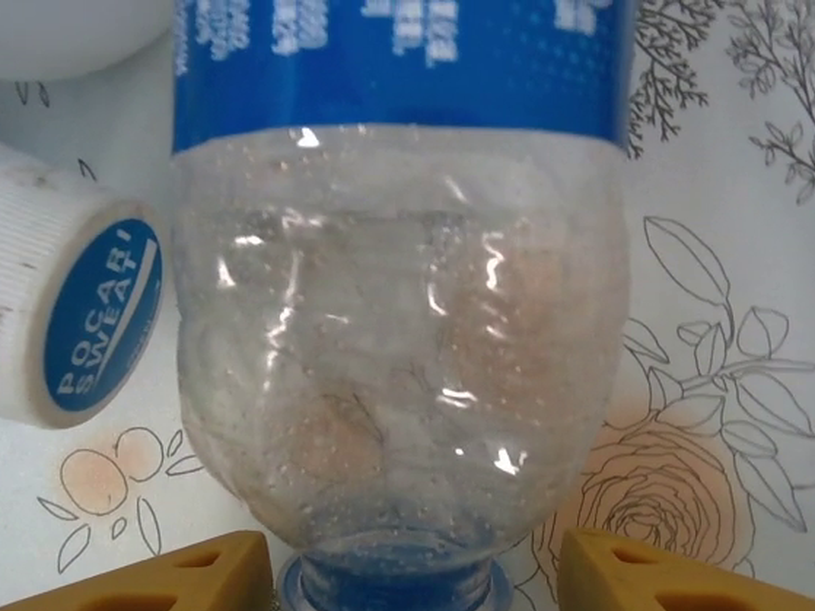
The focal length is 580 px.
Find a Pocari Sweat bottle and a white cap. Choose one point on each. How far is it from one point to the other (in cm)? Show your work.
Pocari Sweat bottle: at (401, 247), depth ≈ 5.0 cm
White cap: at (51, 258), depth ≈ 5.8 cm
Offset in the image plane ≈ 3.5 cm
Depth offset = 5.8 − 5.0 = 0.8 cm
Total distance = √(offset in the image plane² + depth offset²) = √(3.5² + 0.8²) = 3.6 cm
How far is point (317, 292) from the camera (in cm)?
5.1
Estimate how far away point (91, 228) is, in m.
0.061
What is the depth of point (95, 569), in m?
0.104
